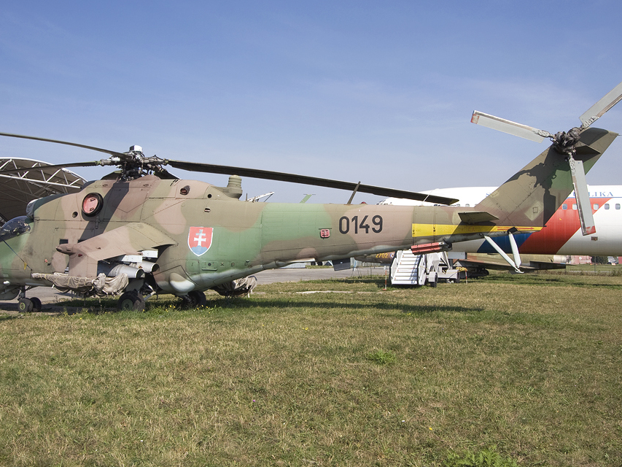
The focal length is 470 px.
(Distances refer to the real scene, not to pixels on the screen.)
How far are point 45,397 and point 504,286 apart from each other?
77.9 ft

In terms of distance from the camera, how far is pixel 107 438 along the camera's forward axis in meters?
4.72

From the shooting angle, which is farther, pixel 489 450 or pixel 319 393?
pixel 319 393

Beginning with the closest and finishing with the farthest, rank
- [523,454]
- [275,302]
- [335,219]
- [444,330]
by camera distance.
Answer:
[523,454] → [444,330] → [335,219] → [275,302]

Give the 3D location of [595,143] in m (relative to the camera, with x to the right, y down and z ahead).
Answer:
(7.38, -2.34, 12.46)

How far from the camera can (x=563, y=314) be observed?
1414 centimetres

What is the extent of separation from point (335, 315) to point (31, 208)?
984 cm

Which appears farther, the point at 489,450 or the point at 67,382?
the point at 67,382

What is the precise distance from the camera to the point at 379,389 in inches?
251

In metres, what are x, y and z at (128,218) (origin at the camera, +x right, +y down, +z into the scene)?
(-5.24, -0.43, 13.43)

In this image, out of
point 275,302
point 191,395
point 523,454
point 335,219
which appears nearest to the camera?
point 523,454

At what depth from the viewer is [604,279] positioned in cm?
3546

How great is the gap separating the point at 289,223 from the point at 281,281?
17258mm

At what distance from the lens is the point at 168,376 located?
22.2 ft

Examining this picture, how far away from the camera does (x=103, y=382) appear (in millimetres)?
6430

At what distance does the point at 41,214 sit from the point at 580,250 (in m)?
26.5

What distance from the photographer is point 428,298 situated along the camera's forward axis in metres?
18.0

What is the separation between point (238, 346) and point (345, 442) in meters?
4.21

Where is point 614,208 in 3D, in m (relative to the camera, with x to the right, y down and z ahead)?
(16.35, -1.36, 25.91)

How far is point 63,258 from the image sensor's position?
43.9ft

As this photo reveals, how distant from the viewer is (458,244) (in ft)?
94.4

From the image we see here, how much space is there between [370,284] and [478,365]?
18114mm

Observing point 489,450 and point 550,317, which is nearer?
point 489,450
